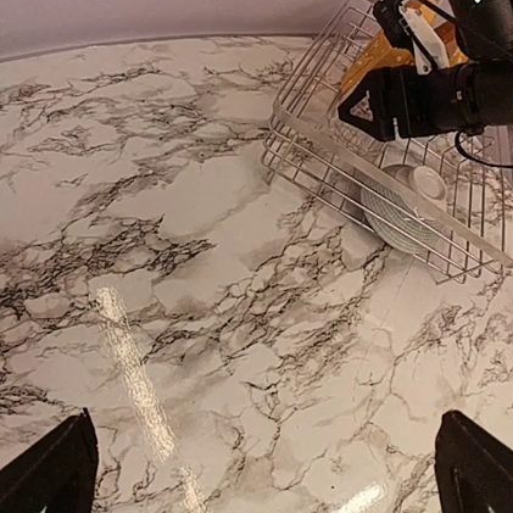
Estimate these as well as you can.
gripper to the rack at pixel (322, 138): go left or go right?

right

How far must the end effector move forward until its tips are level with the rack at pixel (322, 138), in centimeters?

29.3 cm

